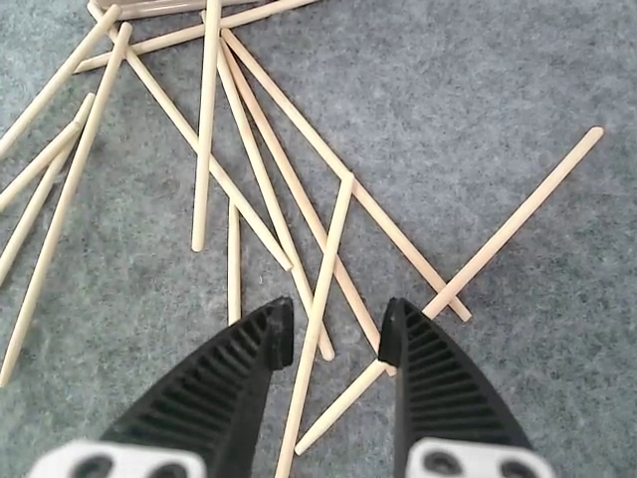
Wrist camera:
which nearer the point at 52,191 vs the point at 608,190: The point at 608,190.
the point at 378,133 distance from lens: 22 centimeters.
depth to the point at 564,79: 21 centimeters.
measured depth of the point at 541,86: 21 centimeters.
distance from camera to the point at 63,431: 21 centimeters.
